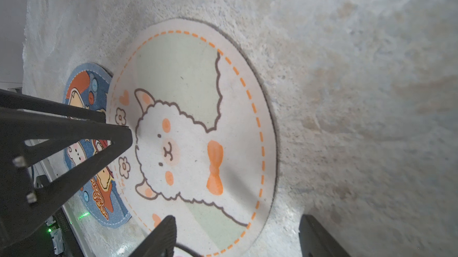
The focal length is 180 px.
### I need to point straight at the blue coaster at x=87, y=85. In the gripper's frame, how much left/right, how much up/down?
left: 17.9 cm and up: 3.1 cm

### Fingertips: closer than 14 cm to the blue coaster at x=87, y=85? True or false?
false

